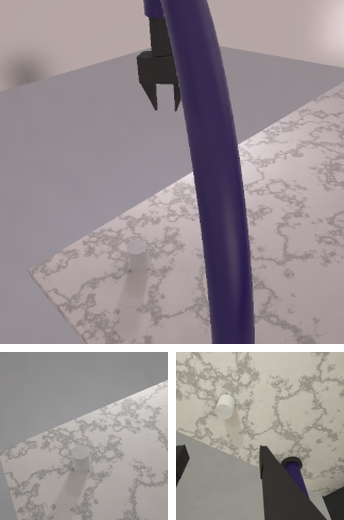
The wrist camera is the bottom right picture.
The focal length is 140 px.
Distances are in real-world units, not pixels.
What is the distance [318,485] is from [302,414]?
45.8cm

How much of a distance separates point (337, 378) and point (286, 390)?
0.145m

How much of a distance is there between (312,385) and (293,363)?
8.6 centimetres

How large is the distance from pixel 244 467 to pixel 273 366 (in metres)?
1.793

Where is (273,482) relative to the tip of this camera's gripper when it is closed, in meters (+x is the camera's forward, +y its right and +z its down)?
(-0.022, 0.026, 0.010)

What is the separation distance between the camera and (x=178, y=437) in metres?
1.644

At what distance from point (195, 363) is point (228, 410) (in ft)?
0.482

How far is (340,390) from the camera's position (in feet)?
1.418

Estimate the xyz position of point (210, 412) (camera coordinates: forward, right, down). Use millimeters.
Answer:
(456, -162, -76)

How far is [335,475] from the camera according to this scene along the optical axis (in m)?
0.701

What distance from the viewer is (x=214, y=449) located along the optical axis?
1.787 metres

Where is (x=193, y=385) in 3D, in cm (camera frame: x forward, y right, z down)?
(40.0, -19.2, -14.4)

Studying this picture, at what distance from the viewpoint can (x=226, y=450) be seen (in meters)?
0.567

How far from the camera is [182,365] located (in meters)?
0.367

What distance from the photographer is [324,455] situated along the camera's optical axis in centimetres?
60.7

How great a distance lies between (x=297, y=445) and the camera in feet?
1.856

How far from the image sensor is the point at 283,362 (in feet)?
1.231

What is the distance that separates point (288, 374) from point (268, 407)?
0.111 metres

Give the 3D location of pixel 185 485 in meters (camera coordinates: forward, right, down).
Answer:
(2.262, -1.207, 0.802)
